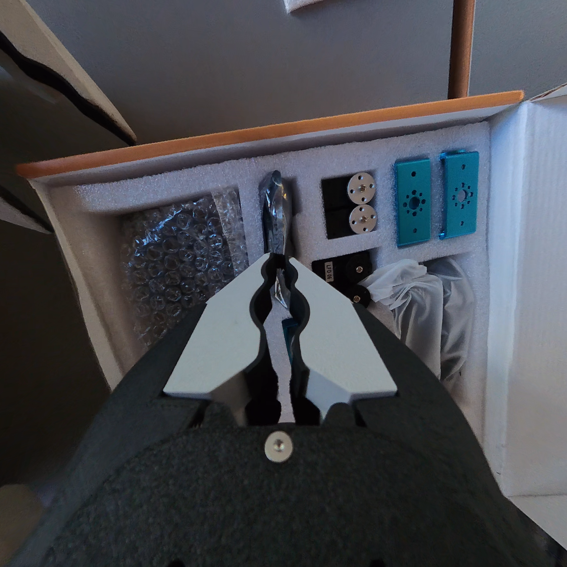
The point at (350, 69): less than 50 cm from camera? Yes.
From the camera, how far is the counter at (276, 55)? Around 19.7 cm.
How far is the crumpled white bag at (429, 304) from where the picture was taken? Around 18.1 cm.
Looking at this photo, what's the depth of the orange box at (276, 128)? Around 13.3 cm.
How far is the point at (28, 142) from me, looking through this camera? Around 18.9 cm.
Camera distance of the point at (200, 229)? Around 15.6 cm.
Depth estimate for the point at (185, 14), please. Around 18.3 cm.
